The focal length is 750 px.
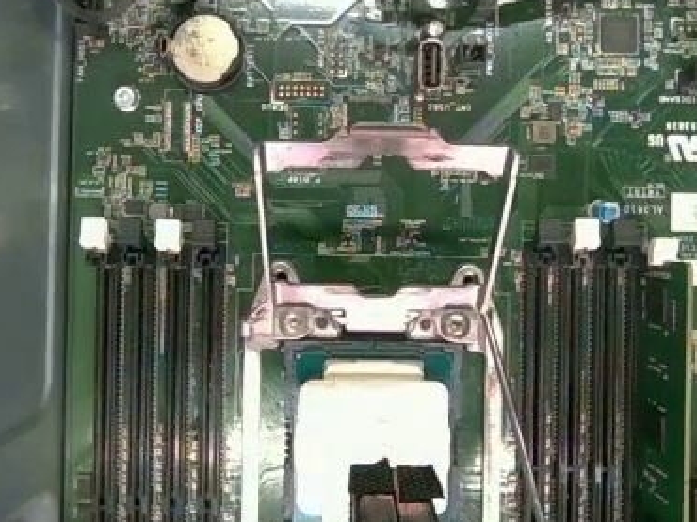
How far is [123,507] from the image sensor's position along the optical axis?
0.22 metres

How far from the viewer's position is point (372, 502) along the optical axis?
5.67 inches

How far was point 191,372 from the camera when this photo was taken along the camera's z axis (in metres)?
0.22

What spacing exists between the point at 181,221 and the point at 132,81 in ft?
0.16

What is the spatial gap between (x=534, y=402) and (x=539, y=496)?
0.092 ft

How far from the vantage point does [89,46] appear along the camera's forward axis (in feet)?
0.72

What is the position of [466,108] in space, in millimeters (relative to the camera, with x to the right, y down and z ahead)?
(35, -46, 221)

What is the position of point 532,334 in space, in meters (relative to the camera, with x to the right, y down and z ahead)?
(0.054, 0.022, 0.222)

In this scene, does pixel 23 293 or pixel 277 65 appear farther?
pixel 277 65

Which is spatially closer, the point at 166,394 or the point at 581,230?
the point at 581,230

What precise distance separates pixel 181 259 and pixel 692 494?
0.530 ft

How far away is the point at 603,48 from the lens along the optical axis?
219mm

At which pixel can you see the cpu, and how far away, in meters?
(372, 434), 0.215 meters

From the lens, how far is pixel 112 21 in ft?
0.72

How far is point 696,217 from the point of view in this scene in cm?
22.2

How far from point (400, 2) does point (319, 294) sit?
0.09m

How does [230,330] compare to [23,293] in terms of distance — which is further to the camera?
[230,330]

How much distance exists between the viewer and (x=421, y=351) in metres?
0.22
